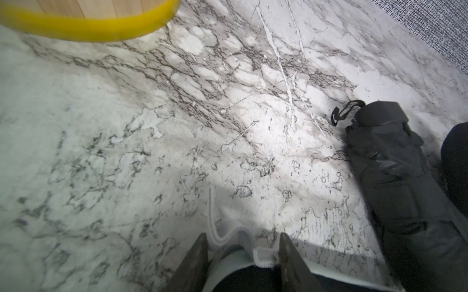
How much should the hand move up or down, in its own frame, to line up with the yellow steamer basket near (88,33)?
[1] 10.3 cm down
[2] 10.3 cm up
2
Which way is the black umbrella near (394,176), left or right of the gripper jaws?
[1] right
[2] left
1
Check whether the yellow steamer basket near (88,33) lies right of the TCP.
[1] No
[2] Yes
1
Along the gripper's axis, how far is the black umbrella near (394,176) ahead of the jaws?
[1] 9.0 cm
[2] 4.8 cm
2
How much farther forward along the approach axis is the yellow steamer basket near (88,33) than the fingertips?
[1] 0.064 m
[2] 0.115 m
1
